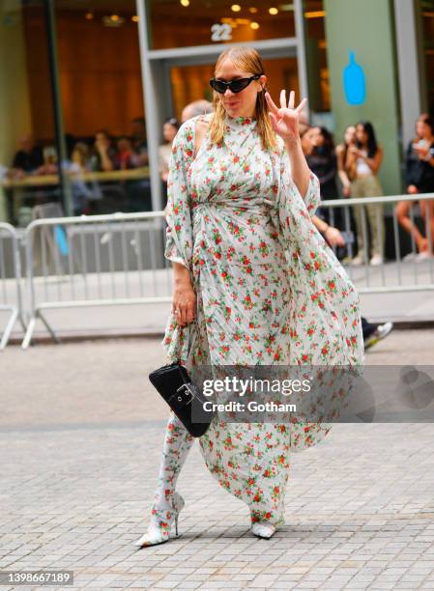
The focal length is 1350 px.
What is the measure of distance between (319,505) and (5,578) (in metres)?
1.50

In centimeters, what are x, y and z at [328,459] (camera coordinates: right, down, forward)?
(55, 82, 673)

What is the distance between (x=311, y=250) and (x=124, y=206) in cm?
1284

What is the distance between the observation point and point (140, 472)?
6.69 meters

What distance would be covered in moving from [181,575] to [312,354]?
1.01 m

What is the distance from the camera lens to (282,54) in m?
17.2

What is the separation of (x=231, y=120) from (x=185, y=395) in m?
1.10

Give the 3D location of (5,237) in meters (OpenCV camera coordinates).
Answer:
(-2.23, -0.62, 14.23)

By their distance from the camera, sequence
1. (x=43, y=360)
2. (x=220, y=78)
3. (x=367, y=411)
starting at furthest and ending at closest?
(x=43, y=360) → (x=367, y=411) → (x=220, y=78)

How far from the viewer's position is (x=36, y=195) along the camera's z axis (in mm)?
18172

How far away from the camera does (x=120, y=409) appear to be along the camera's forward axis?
868cm

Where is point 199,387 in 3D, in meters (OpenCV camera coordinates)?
(-0.07, 0.36, 5.30)

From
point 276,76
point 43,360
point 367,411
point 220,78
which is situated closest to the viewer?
point 220,78

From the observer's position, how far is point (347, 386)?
17.6ft

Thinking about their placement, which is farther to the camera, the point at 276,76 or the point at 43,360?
the point at 276,76

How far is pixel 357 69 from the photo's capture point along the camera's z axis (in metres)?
16.4

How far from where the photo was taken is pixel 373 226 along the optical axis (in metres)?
13.2

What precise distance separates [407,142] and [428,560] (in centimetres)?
1212

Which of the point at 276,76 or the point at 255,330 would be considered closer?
the point at 255,330

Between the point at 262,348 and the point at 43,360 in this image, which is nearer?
the point at 262,348

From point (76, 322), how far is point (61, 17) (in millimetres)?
5871

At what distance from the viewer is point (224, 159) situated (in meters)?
5.25

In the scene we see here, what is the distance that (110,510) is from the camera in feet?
19.5
